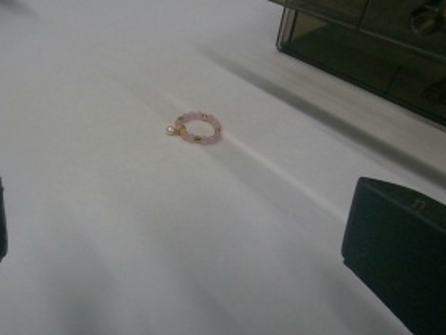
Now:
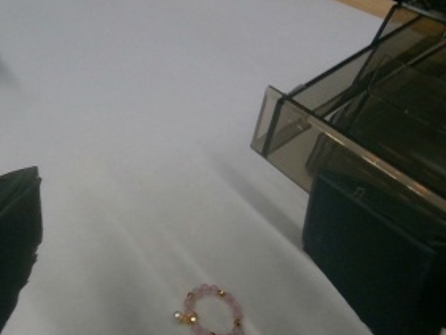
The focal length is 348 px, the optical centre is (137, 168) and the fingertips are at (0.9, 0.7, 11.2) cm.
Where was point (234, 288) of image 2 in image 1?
[215, 114]
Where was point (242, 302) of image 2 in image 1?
[221, 121]
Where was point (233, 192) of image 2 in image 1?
[216, 65]
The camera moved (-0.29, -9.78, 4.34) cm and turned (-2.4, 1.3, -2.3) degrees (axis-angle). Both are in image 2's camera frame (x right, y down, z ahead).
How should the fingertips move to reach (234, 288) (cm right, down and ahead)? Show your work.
In image 1: (215, 114)
Lens distortion: small
Without the rotation = (215, 114) rotated by (2.4, -1.3, 2.3) degrees = (210, 102)
Disparity in y = 102 - 288 = -186 px
Pixels from centre = 102 - 168 = -66 px
Depth = (focal length * move down - pixels from centre * move ahead) / disparity = (348 * (-9.78) - (-66) * 4.34) / (-186) = (-3403.44 - (-286.44)) / (-186) = -3117 / (-186) = 16.8 cm
Right of the camera = (x - centre x) * depth / focal length = (234 - 137) * 16.8 / 348 = 4.7 cm
Down from the camera = (y - centre y) * depth / focal length = (288 - 168) * 16.8 / 348 = 5.8 cm
Offset = (right, down, depth) - fingertips = (4.7, 5.8, 16.8) - (0.9, 0.7, 11.2) = (3.8, 5.1, 5.6) cm
Is that point where the fingertips would close? no
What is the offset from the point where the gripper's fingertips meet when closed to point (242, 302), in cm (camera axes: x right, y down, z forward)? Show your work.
In image 1: (221, 121)
Lens distortion: small
Without the rotation = (221, 121) rotated by (2.4, -1.3, 2.3) degrees = (215, 110)
Disparity in y = 110 - 302 = -192 px
Pixels from centre = 110 - 168 = -58 px
Depth = (focal length * move down - pixels from centre * move ahead) / disparity = (348 * (-9.78) - (-58) * 4.34) / (-192) = (-3403.44 - (-251.72)) / (-192) = -3151.72 / (-192) = 16.4 cm
Right of the camera = (x - centre x) * depth / focal length = (242 - 137) * 16.4 / 348 = 4.9 cm
Down from the camera = (y - centre y) * depth / focal length = (302 - 168) * 16.4 / 348 = 6.3 cm
Offset = (right, down, depth) - fingertips = (4.9, 6.3, 16.4) - (0.9, 0.7, 11.2) = (4.0, 5.6, 5.2) cm
Is that point where the fingertips would close? no
